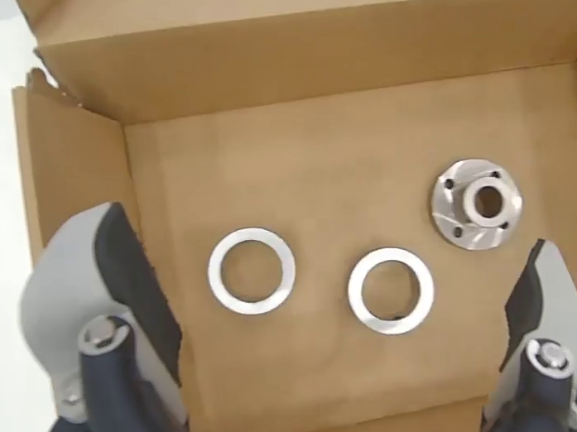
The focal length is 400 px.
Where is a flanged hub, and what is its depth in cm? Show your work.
Position in the image: (473, 204)
Opposite edges: (456, 246), (494, 164)
Size in pixels = √((494 − 456)² + (246 − 164)²) = 90 px
True size ≈ 5.5 cm
Distance = focal length × true size ÷ size in pixels = 400 × 5.5 ÷ 90 = 24.4 cm
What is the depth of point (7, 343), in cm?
23.1
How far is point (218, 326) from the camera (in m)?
0.23
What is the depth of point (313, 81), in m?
0.23
